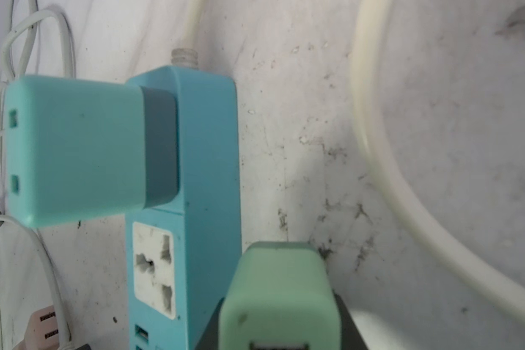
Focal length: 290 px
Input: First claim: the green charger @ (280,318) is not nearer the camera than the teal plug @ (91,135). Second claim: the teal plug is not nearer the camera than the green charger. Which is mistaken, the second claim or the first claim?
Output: The first claim
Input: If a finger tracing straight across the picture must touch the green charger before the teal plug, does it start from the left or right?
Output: Right
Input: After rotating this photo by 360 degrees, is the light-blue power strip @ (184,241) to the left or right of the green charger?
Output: Left
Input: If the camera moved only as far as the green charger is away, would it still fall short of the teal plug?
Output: Yes
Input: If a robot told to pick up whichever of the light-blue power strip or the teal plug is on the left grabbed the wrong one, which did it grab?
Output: The light-blue power strip
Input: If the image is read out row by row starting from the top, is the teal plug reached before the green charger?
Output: Yes
